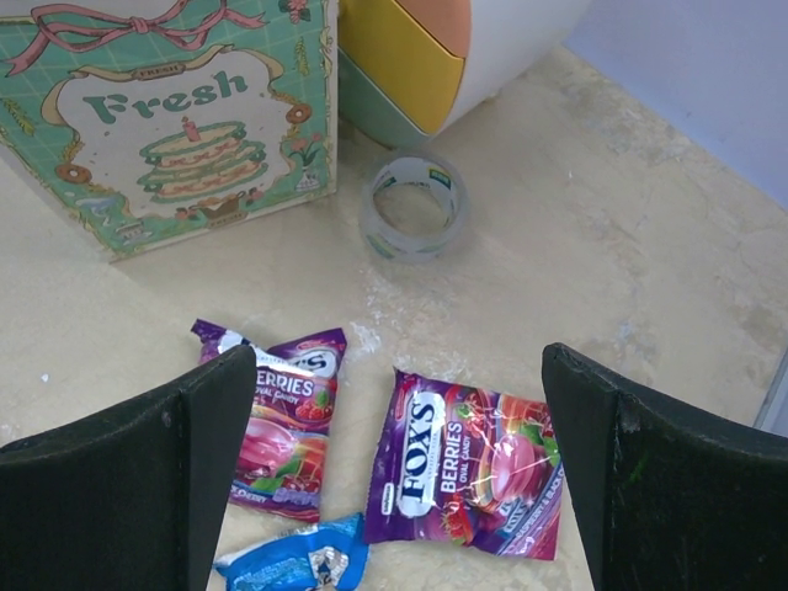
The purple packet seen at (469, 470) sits 0.251 m from the gripper's fingertips.
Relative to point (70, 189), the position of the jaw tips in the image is lower.
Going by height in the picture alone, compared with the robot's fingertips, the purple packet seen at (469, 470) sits lower.
